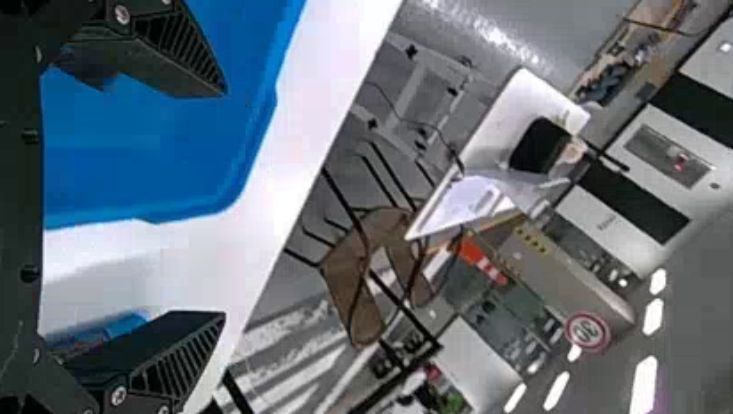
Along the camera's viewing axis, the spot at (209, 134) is 34cm out.
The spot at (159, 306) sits 51cm from the camera.
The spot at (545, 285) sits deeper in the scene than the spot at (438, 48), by 587cm.
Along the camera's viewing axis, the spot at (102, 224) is 37cm out.
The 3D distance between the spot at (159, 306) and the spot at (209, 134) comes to 30cm.
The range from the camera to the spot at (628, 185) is 874cm.
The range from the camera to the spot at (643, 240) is 866cm.
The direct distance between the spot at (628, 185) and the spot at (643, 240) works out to 129cm.
